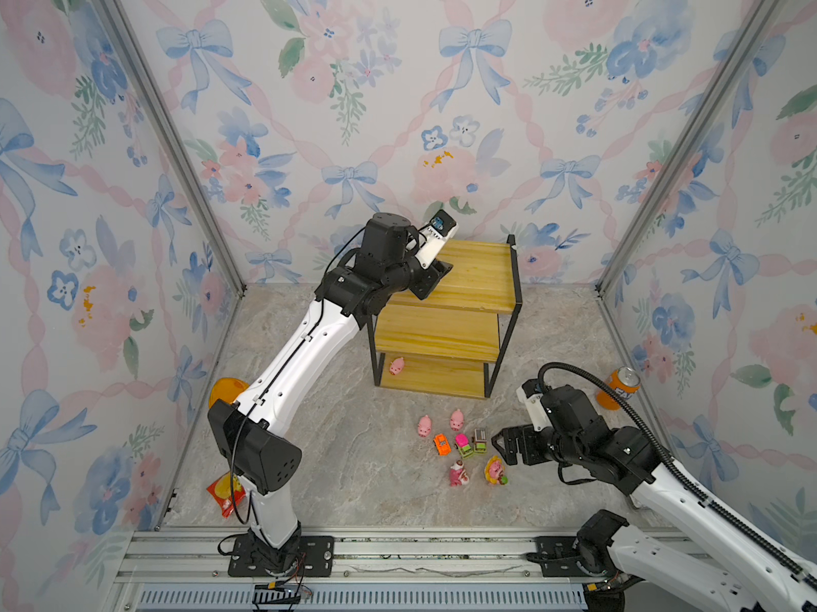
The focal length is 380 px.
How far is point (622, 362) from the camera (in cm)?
106.5
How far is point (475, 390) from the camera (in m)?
0.979
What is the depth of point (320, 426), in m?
0.932
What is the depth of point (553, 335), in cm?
111.0
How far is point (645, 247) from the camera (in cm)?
107.1
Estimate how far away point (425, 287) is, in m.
0.655
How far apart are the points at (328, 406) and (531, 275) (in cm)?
75.6
